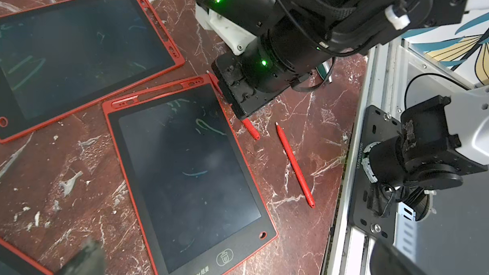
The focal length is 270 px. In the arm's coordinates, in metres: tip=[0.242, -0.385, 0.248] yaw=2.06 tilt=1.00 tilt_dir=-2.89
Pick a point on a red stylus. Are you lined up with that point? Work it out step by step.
Red stylus: at (284, 140)
Where the gripper would land if it went straight down: (163, 251)
Gap right in the picture ≈ 0.155 m
Gap up in the picture ≈ 0.133 m
Picture right, in the arm's axes = (cos(yaw), sin(yaw)) = (cos(2.06), sin(2.06)) = (-0.470, 0.883)
Picture up, in the arm's axes = (-sin(yaw), cos(yaw)) = (-0.883, -0.470)
Move = gap right * picture right + gap up * picture up = 0.155 * (-0.470, 0.883) + 0.133 * (-0.883, -0.470) = (-0.190, 0.074) m
New position = tip + move = (0.242, -0.385) + (-0.190, 0.074) = (0.052, -0.311) m
Distance to move = sqrt((-0.190)^2 + 0.074^2) = 0.204 m
Lined up (within 0.02 m)? 0.204 >= 0.02, so no
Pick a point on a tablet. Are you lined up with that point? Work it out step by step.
Tablet: at (47, 60)
Where the gripper would land if it went straight down: (163, 251)
Gap right in the picture ≈ -0.161 m
Gap up in the picture ≈ 0.191 m
Picture right, in the arm's axes = (cos(yaw), sin(yaw)) = (cos(2.06), sin(2.06)) = (-0.470, 0.883)
Picture up, in the arm's axes = (-sin(yaw), cos(yaw)) = (-0.883, -0.470)
Move = gap right * picture right + gap up * picture up = -0.161 * (-0.470, 0.883) + 0.191 * (-0.883, -0.470) = (-0.093, -0.232) m
New position = tip + move = (0.242, -0.385) + (-0.093, -0.232) = (0.149, -0.617) m
Distance to move = sqrt((-0.093)^2 + (-0.232)^2) = 0.250 m
Lined up (within 0.02 m)? 0.250 >= 0.02, so no
